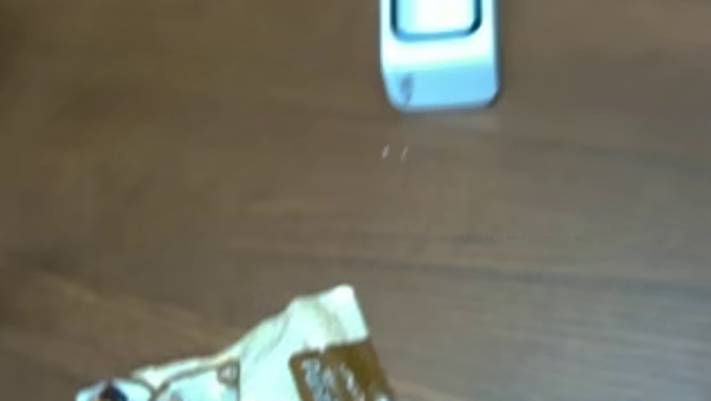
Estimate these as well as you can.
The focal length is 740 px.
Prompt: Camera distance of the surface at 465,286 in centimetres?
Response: ~54.9 centimetres

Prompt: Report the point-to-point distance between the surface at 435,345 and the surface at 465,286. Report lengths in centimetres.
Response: ~4.9 centimetres

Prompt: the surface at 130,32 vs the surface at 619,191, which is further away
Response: The surface at 130,32

